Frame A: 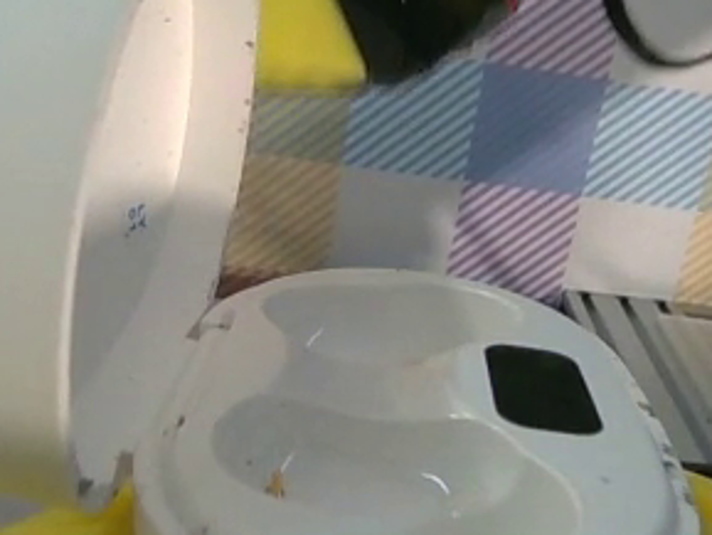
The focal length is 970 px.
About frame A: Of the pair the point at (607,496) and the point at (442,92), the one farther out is the point at (442,92).
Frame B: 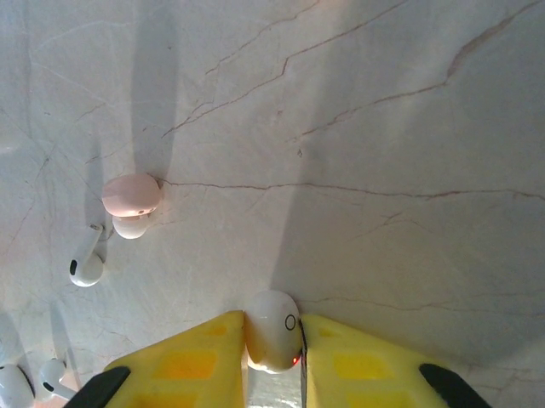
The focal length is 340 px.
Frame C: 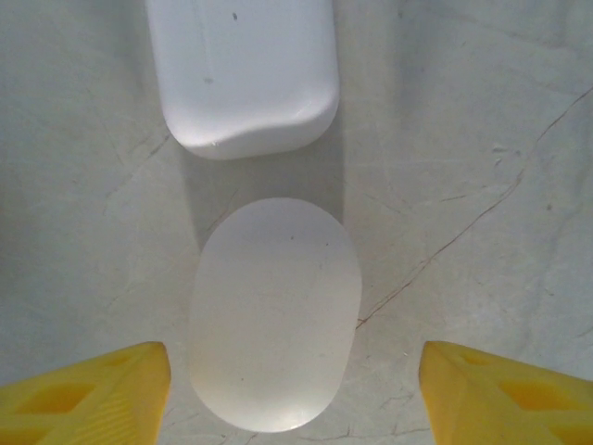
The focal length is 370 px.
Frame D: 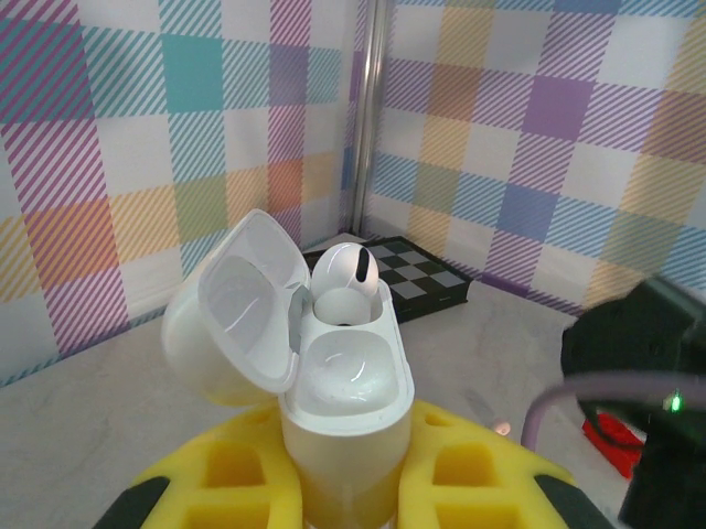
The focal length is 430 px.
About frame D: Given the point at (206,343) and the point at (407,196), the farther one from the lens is the point at (407,196).
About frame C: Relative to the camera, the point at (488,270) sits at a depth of 107 mm.
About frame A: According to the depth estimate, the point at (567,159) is 687 mm from the camera.
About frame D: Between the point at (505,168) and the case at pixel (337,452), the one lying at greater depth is the point at (505,168).
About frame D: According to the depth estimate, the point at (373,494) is 65 mm from the camera.
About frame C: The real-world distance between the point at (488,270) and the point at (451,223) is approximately 18 mm.
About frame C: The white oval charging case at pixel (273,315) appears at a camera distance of 86 mm.
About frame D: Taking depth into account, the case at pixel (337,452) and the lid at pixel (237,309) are 25 mm apart.
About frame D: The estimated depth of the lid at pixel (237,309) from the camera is 65 mm.
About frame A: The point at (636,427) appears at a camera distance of 74 mm.
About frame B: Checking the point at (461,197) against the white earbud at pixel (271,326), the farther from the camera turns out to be the white earbud at pixel (271,326).
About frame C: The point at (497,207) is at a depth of 104 mm.
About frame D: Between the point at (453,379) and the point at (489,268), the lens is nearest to the point at (453,379).
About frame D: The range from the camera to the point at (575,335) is 225 mm.
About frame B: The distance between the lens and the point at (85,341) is 195 mm.
